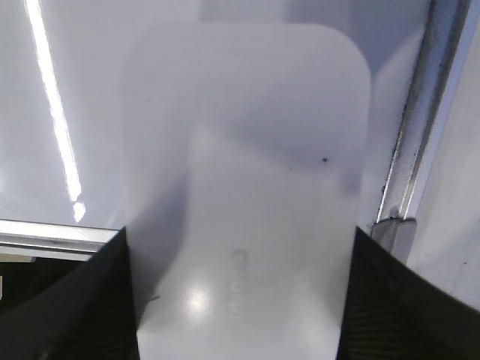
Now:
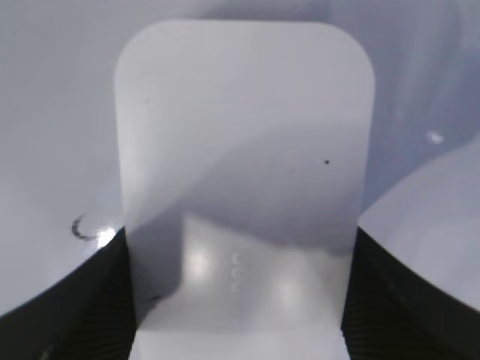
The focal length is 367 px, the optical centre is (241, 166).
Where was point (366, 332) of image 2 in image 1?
on the gripper
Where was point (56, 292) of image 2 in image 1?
on the gripper
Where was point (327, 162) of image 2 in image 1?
moved
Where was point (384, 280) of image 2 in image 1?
on the gripper
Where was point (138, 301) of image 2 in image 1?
on the gripper
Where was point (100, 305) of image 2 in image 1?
on the gripper
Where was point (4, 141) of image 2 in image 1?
out of view
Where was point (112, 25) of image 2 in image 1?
out of view
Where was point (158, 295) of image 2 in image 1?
moved
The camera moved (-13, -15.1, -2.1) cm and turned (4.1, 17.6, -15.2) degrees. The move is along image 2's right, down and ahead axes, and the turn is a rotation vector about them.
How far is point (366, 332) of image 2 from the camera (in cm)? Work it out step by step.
Match in image 1: it moves with the camera, so can't triangulate
Estimated depth ~ 8.9 cm
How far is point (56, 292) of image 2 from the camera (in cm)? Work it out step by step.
Match in image 1: it moves with the camera, so can't triangulate
Estimated depth ~ 7.9 cm
